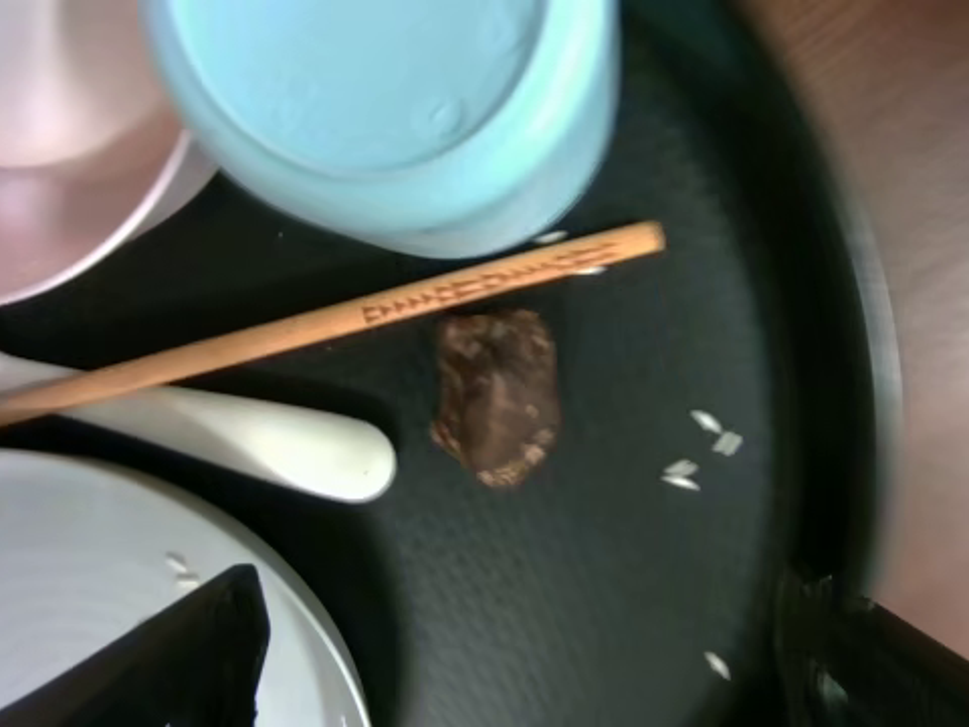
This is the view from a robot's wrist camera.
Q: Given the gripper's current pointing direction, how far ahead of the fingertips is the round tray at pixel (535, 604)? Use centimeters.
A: Approximately 6.8 centimeters.
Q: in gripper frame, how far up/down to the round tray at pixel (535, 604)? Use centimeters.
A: Down: 7.3 centimeters.
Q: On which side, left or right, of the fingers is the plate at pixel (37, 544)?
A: Left.
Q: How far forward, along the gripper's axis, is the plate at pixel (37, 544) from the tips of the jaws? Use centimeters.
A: Approximately 7.1 centimeters.
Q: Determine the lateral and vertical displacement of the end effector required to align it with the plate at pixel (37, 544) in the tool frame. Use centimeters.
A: Left: 13.7 centimeters, down: 5.3 centimeters.
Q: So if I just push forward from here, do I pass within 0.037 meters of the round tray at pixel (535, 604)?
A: No.
